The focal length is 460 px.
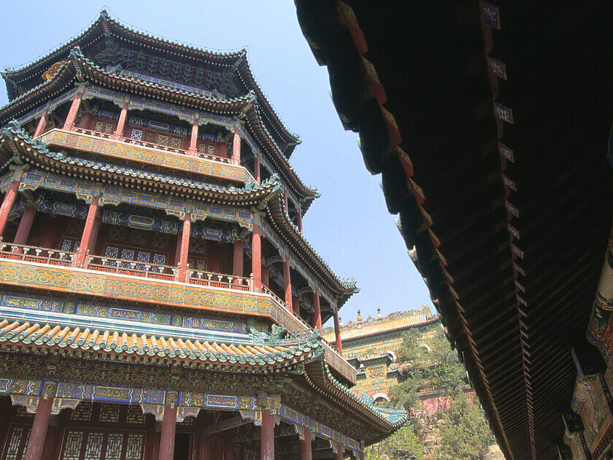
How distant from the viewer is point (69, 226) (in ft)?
42.8

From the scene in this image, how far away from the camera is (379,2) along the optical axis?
5.58 ft

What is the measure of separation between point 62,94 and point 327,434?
1365 cm

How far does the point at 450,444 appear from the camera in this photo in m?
27.2

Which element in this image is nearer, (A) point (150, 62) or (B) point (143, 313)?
(B) point (143, 313)

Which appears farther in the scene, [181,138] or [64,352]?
[181,138]

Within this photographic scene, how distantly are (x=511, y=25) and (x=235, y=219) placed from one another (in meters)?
11.5

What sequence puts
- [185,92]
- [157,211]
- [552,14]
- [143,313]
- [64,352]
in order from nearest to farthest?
[552,14], [64,352], [143,313], [157,211], [185,92]

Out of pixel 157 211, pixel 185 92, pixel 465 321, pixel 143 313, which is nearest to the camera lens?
pixel 465 321

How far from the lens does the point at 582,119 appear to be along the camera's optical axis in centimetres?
233

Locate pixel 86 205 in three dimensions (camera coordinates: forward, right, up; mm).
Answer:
(12748, -6130, 686)

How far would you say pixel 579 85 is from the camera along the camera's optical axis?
2126 mm

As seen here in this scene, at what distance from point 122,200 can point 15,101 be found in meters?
7.33

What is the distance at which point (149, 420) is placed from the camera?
10.3 meters

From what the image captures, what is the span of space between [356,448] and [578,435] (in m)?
8.89

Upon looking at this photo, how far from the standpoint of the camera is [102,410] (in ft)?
33.1

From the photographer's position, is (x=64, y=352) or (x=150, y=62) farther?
(x=150, y=62)

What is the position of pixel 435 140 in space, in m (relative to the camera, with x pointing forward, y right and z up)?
(2.17, 0.59, 0.41)

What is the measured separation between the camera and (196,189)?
12513 millimetres

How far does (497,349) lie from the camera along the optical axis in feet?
14.9

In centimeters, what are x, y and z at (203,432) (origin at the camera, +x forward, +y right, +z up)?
(1064, -241, -469)

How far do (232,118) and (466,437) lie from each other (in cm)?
2263

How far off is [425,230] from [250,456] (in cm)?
1158
